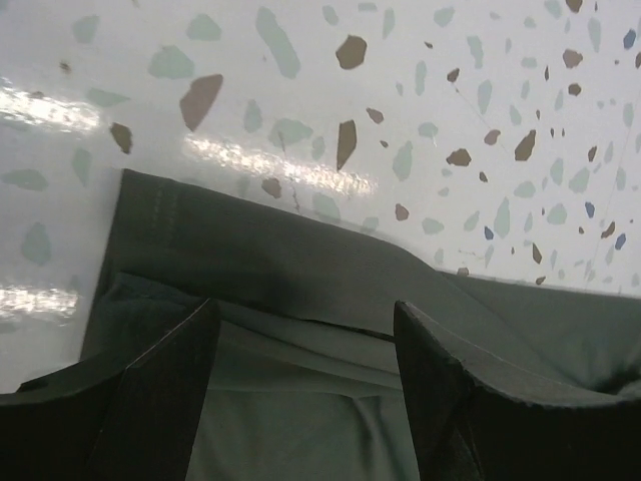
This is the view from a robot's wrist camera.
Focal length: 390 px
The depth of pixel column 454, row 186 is 23.9 centimeters.
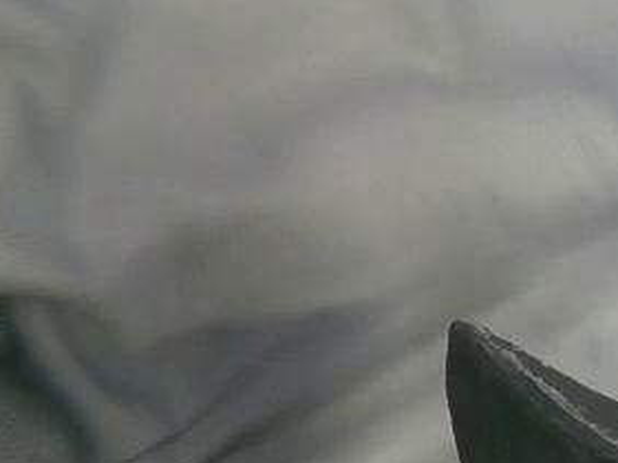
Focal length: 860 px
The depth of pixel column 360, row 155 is 17.4 centimeters.
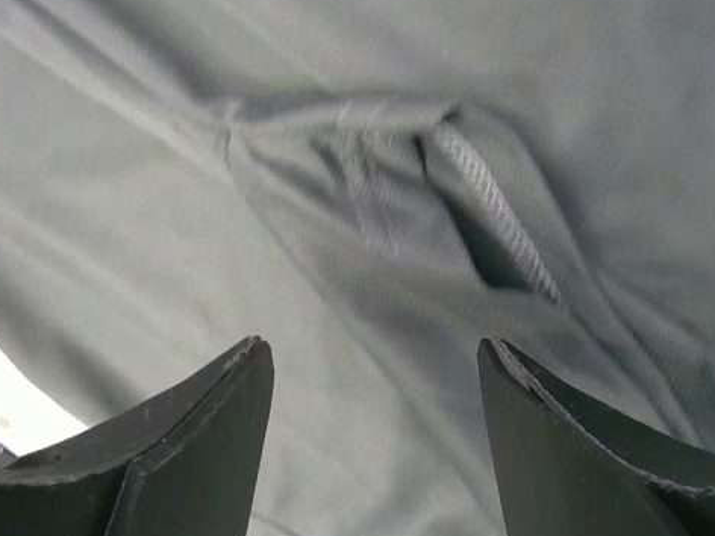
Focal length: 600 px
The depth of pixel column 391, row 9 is 14.9 centimeters.
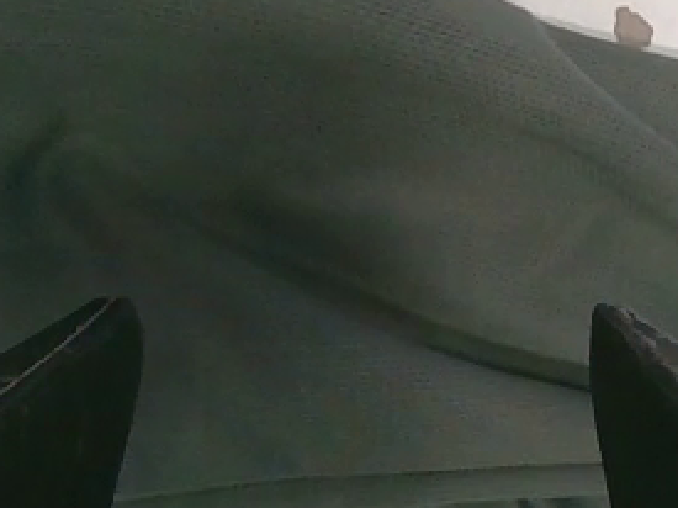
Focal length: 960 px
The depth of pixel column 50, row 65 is 15.6 centimeters.
